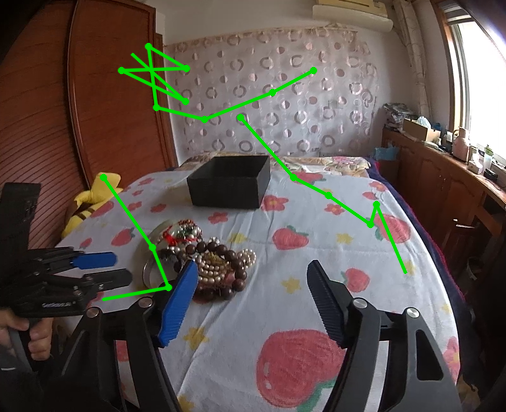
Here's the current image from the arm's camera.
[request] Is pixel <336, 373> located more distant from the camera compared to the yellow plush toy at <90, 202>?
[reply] no
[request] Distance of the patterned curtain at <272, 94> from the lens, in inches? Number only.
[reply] 72.3
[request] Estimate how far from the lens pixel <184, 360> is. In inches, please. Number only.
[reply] 4.9
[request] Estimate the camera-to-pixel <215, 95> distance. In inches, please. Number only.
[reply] 75.6
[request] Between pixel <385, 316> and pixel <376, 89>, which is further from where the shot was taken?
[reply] pixel <376, 89>
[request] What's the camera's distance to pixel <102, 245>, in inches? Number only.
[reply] 10.5
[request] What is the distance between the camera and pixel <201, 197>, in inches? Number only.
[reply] 13.5
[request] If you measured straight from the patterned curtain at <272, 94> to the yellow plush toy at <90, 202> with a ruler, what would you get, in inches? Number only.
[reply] 74.9
